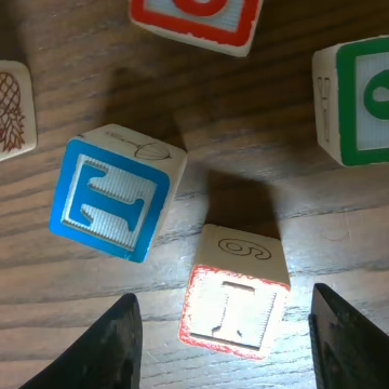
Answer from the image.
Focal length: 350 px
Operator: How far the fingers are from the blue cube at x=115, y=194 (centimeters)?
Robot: 4.4
